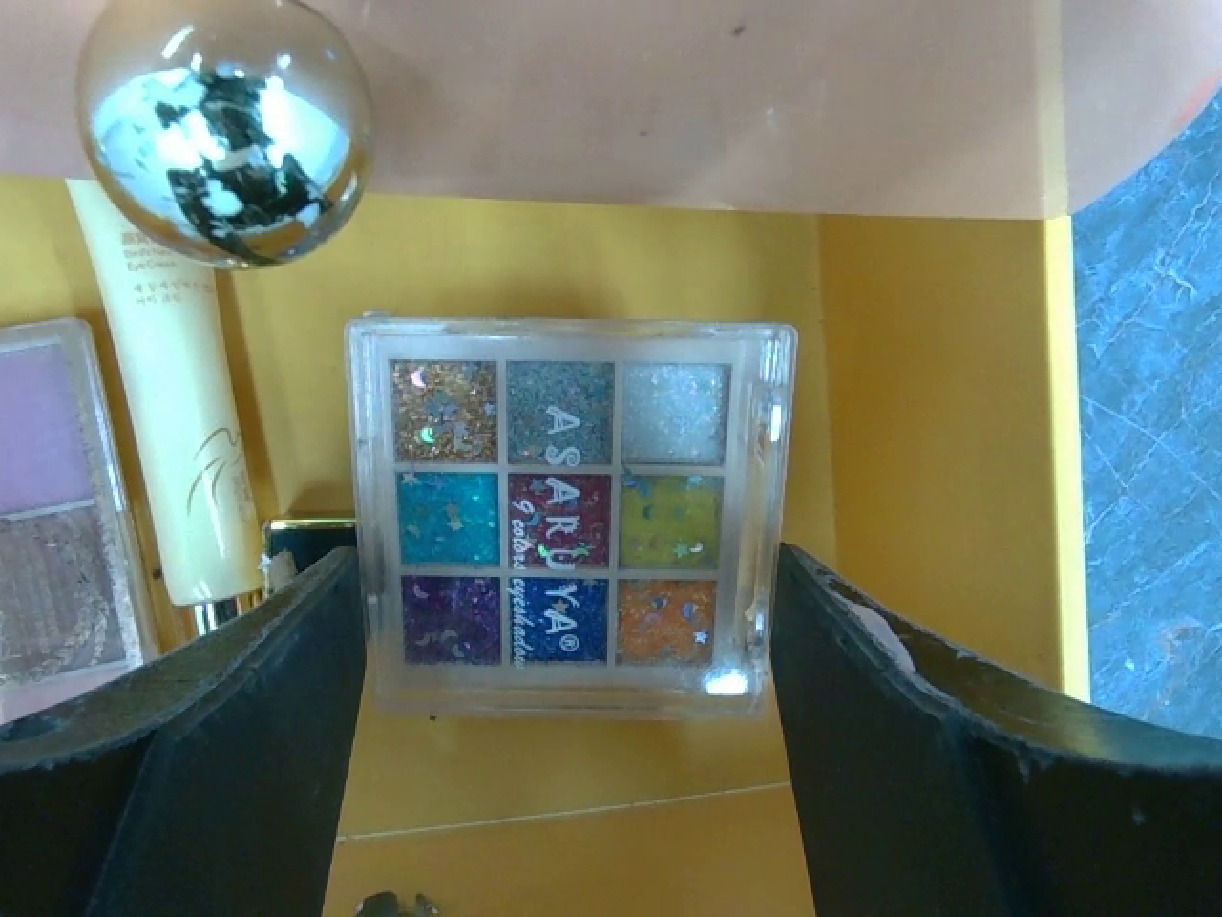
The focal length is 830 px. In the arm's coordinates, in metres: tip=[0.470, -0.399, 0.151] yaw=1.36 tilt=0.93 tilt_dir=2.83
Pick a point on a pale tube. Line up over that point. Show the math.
Pale tube: pixel (159, 291)
Where the gripper would land: (569, 563)
Error right in the image: about -0.075 m
Error up in the image: about 0.051 m
Image right, in the arm's axes = (cos(yaw), sin(yaw)) = (cos(1.36), sin(1.36)) = (0.209, 0.978)
Image up, in the arm's axes = (-sin(yaw), cos(yaw)) = (-0.978, 0.209)
Move = error right * image right + error up * image up = -0.075 * (0.209, 0.978) + 0.051 * (-0.978, 0.209) = (-0.066, -0.063) m
Target = tip + move = (0.470, -0.399) + (-0.066, -0.063) = (0.404, -0.462) m
Distance to move = sqrt((-0.066)^2 + (-0.063)^2) = 0.091 m
Lined up before moving (within 0.02 m)? 0.091 >= 0.02, so no
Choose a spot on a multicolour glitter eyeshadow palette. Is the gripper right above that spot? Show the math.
Multicolour glitter eyeshadow palette: pixel (569, 444)
Where the gripper would land: (569, 563)
Error right in the image: about -0.002 m
Error up in the image: about 0.020 m
Image right, in the arm's axes = (cos(yaw), sin(yaw)) = (cos(1.36), sin(1.36)) = (0.209, 0.978)
Image up, in the arm's axes = (-sin(yaw), cos(yaw)) = (-0.978, 0.209)
Move = error right * image right + error up * image up = -0.002 * (0.209, 0.978) + 0.020 * (-0.978, 0.209) = (-0.020, 0.002) m
Target = tip + move = (0.470, -0.399) + (-0.020, 0.002) = (0.450, -0.397) m
Distance to move = sqrt((-0.020)^2 + 0.002^2) = 0.02010 m
Lined up (within 0.02 m)? 0.02010 >= 0.02, so no
